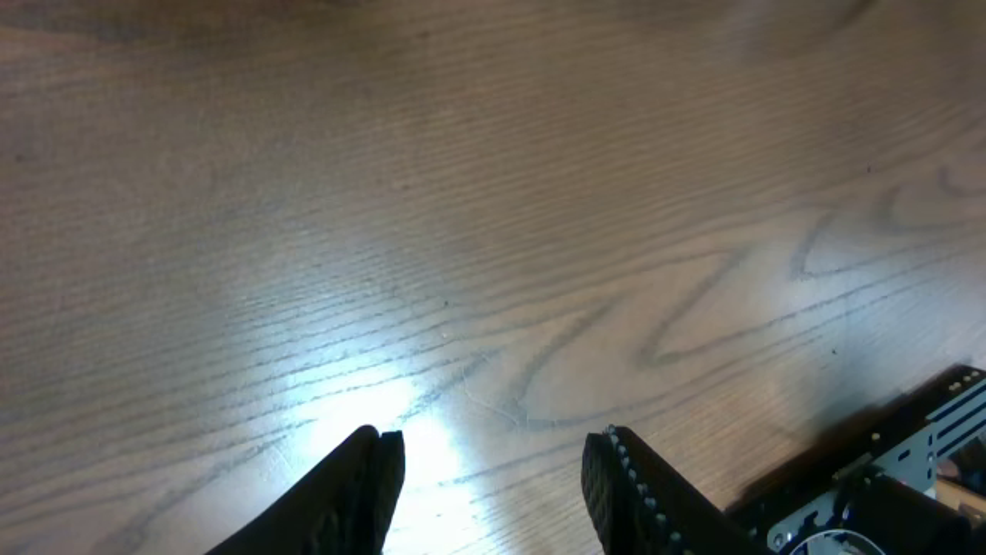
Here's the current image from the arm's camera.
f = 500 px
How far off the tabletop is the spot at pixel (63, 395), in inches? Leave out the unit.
0.0
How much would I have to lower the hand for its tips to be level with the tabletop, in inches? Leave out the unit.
6.5
